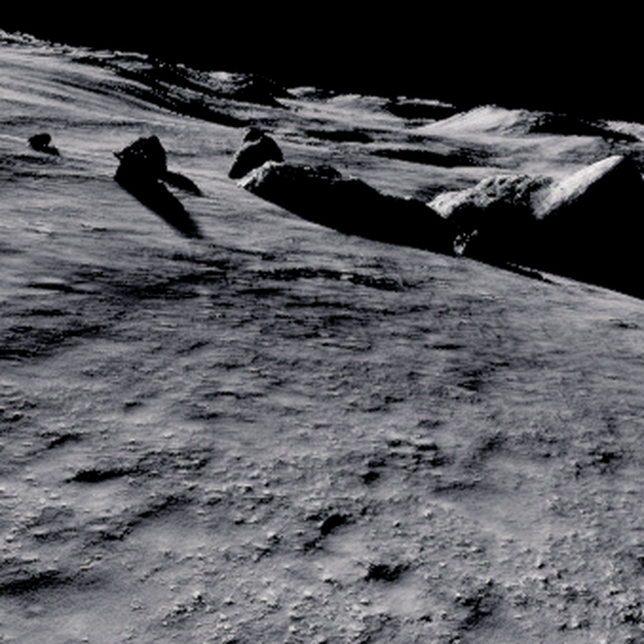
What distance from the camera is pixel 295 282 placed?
57.4ft

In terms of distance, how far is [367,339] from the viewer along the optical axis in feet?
47.3

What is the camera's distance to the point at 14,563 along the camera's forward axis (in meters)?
6.69

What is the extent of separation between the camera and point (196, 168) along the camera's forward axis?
196ft

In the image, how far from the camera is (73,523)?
7.39 m

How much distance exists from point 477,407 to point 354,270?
27.9ft

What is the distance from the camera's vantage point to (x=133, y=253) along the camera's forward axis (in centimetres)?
1741

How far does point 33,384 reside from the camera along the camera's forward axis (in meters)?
10.3

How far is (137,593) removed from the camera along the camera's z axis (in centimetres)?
653

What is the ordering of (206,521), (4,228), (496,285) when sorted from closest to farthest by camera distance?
(206,521) < (4,228) < (496,285)

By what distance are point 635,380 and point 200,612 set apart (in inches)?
485

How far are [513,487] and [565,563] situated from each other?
5.56 feet

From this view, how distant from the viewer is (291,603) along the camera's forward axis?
6.69 metres

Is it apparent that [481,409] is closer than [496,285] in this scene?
Yes

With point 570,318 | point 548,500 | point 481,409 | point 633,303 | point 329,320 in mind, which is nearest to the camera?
point 548,500

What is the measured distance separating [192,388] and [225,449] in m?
2.01

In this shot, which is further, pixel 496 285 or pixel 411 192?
pixel 411 192

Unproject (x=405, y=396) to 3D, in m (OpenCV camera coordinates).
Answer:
(1.68, 1.49, 11.99)

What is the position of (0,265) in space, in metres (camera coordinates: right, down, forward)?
(-7.74, -1.35, 15.08)

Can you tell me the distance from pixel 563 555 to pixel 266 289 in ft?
34.3

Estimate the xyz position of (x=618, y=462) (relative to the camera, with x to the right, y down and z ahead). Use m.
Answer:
(5.41, 2.57, 10.79)

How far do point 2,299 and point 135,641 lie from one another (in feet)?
31.5

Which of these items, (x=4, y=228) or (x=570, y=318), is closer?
(x=4, y=228)
